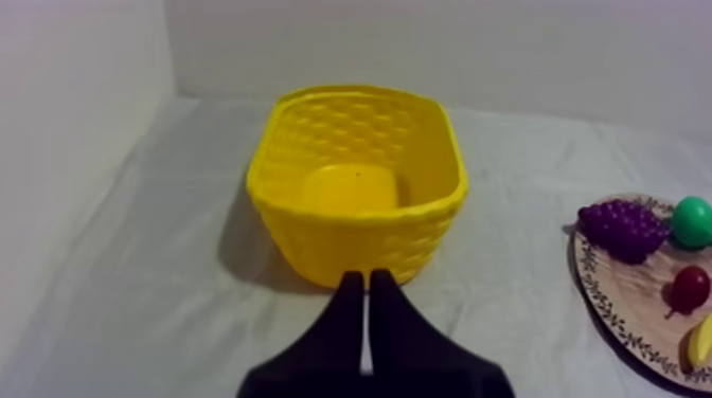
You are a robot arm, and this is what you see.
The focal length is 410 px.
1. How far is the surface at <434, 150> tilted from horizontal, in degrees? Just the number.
78
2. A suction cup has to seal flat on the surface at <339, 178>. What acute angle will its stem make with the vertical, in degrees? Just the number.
6
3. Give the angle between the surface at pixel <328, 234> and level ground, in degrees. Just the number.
82
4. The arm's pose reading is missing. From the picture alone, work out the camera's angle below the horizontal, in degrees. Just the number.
40
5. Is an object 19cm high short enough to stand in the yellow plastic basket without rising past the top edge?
nope
